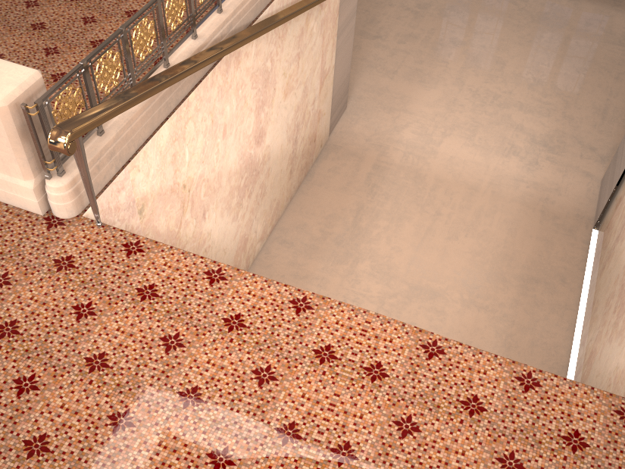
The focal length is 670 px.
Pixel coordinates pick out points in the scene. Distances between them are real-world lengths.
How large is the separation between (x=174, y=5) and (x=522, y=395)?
3.63 m

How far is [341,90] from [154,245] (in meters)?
6.14

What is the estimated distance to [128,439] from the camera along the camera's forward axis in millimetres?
3339

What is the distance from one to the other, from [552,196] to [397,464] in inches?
272

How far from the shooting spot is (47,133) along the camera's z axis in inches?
160

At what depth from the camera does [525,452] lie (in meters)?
3.38

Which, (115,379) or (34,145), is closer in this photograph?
(115,379)

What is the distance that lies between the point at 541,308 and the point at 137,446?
5.87 meters

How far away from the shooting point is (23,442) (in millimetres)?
3308

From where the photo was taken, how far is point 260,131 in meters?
7.15

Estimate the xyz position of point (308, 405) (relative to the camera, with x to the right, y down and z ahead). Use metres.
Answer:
(-0.02, 0.92, 3.52)

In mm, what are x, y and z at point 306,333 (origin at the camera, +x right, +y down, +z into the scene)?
(-35, 577, 3853)

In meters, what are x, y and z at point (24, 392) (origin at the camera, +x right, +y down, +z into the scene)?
(-1.51, 0.83, 3.51)

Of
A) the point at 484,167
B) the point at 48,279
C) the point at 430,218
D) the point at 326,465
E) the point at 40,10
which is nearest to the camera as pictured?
the point at 326,465

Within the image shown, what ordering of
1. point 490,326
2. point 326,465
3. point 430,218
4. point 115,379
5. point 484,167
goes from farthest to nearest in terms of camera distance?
1. point 484,167
2. point 430,218
3. point 490,326
4. point 115,379
5. point 326,465

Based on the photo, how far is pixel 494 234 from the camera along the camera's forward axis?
875cm

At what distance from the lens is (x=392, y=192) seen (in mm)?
9215

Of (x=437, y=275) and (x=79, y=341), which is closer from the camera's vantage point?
(x=79, y=341)

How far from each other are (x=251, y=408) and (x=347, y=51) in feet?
23.0

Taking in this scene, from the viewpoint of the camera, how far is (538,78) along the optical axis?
1136cm

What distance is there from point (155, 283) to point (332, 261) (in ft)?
14.4

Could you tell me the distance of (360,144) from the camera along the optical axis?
9.90 meters

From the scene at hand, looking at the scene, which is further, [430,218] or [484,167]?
[484,167]
